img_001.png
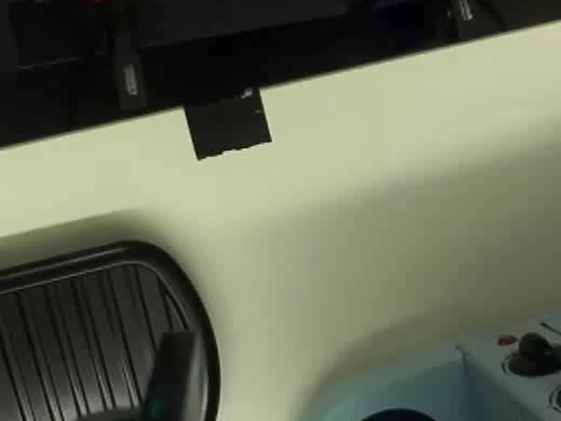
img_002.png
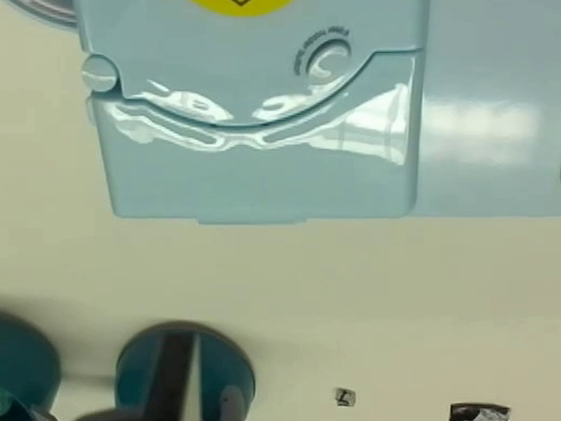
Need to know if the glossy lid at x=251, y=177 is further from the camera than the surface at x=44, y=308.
no
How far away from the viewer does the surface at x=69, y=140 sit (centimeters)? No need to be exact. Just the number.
60
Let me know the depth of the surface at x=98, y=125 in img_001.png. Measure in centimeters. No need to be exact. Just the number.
51
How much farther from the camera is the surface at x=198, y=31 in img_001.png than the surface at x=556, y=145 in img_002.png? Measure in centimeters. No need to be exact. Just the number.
20
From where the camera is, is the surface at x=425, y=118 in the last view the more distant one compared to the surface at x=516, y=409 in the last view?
no
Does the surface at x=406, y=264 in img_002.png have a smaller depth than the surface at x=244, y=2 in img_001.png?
no
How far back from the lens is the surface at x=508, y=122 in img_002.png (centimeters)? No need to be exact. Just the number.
34
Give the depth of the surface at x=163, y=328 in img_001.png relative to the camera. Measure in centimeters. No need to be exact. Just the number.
53
